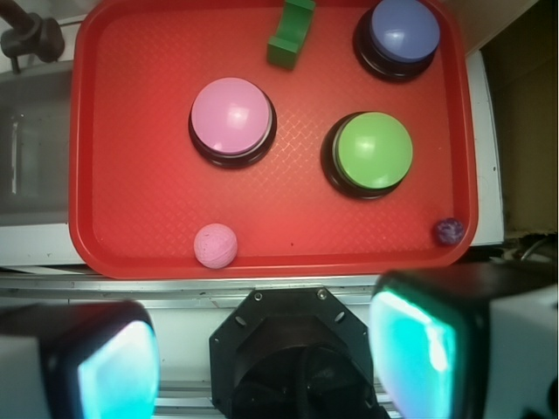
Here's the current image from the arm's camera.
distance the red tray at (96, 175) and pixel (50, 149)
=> roughly 72 millimetres
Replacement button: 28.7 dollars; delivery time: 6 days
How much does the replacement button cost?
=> 28.7 dollars
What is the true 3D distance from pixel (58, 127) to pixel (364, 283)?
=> roughly 391 millimetres
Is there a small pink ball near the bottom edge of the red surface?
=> Yes, a small pink ball sits near the bottom edge.
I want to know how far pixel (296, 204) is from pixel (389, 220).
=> roughly 105 millimetres
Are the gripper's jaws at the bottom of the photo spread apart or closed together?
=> Spread apart
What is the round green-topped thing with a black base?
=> A push button
